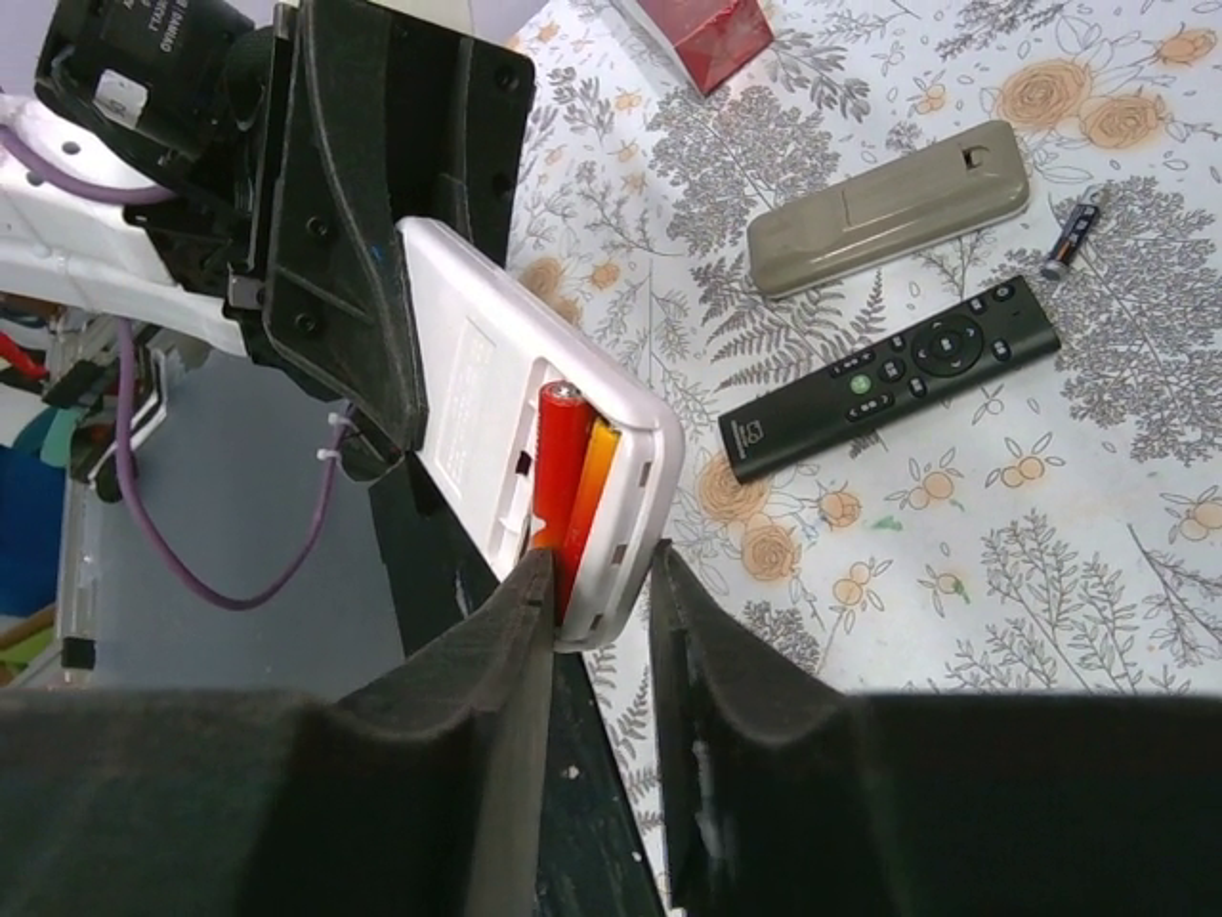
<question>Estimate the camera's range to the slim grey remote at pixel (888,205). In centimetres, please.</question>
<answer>35.7cm</answer>
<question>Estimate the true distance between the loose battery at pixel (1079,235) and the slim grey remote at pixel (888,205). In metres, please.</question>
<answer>0.083m</answer>
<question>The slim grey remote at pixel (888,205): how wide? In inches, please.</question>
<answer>1.8in</answer>
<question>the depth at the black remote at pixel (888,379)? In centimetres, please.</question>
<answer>33.7cm</answer>
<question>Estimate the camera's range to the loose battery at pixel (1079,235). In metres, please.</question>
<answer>0.318m</answer>
